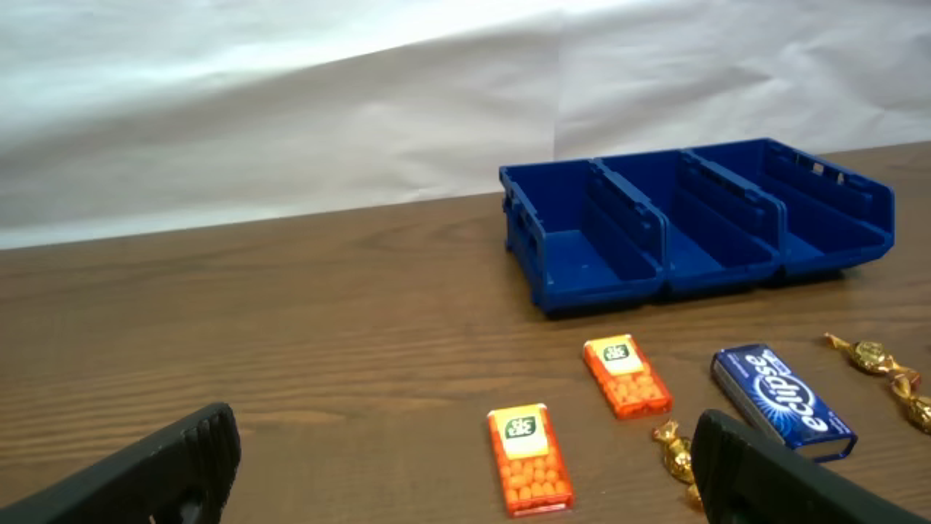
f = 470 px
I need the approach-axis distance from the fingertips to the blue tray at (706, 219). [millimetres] 371 mm
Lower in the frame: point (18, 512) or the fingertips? point (18, 512)
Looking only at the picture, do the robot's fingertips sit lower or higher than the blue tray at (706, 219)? lower
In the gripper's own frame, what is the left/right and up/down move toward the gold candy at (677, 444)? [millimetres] 121 mm to the right and 144 mm down
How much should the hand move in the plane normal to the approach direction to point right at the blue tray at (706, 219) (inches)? 8.7 in to the right and 3.6 in down
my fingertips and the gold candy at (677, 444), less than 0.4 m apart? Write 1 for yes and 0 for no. 1
